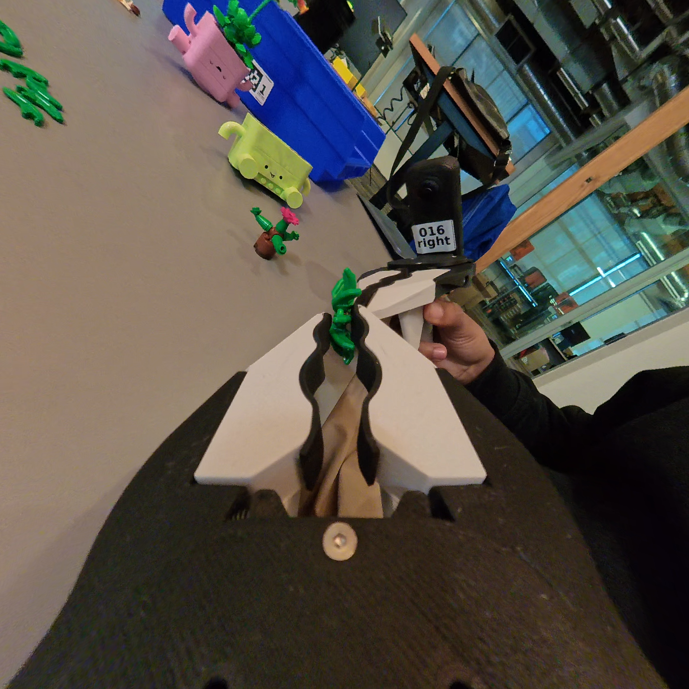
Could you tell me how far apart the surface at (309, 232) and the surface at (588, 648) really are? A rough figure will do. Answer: Close to 12 inches.
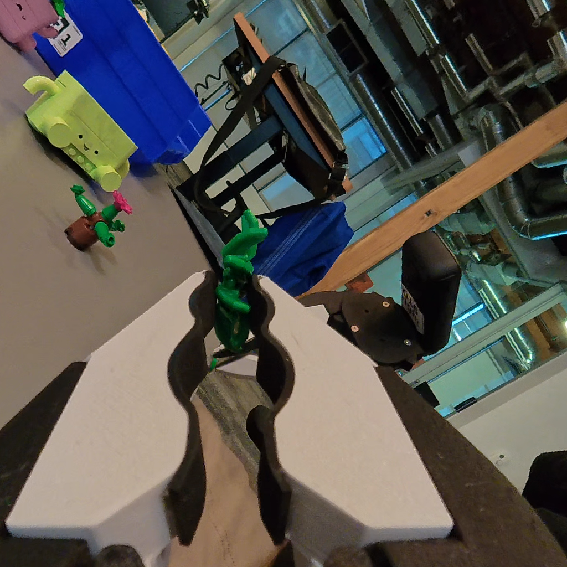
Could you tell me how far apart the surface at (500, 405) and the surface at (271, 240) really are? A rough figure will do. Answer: Close to 75 inches.
